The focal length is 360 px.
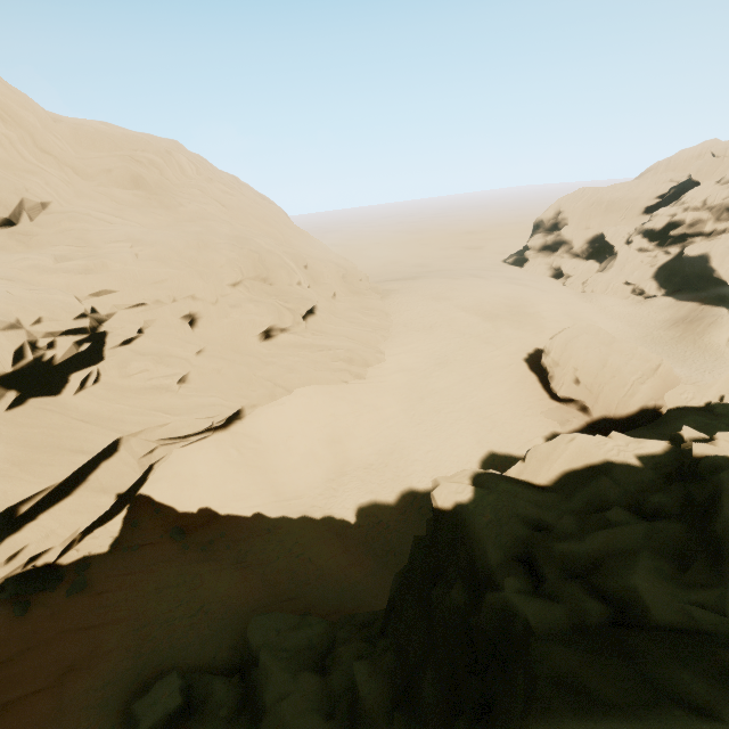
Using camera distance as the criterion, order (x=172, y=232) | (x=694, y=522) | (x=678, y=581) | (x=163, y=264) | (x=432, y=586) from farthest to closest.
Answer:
(x=172, y=232) → (x=163, y=264) → (x=432, y=586) → (x=694, y=522) → (x=678, y=581)

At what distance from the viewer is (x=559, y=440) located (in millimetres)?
10000

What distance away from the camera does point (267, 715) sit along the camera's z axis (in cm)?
979

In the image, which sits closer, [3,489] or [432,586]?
[432,586]

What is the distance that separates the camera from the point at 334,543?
62.0ft

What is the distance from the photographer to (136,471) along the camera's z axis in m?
17.7

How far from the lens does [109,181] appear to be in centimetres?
2461

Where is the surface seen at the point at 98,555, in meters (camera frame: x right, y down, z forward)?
(-11.33, 8.13, 15.53)

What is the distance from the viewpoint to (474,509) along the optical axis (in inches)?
343

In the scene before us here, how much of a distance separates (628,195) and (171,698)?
92258mm

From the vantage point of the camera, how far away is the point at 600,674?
14.5 feet

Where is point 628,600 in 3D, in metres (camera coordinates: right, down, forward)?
(4.25, 3.81, 5.88)

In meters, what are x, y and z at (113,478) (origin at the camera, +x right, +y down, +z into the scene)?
(-11.44, 5.22, 16.61)

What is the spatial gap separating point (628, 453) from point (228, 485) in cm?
1835

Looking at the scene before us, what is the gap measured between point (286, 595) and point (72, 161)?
1140 inches

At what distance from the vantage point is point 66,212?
20938mm

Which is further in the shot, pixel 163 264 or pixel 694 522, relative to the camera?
pixel 163 264

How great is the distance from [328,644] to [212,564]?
773 centimetres

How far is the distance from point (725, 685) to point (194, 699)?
1397 cm

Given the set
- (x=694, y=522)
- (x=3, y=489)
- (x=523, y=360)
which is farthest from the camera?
(x=523, y=360)

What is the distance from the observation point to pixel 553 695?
4.29m

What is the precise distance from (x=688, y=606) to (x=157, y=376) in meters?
21.9

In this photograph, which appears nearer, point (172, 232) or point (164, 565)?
point (164, 565)
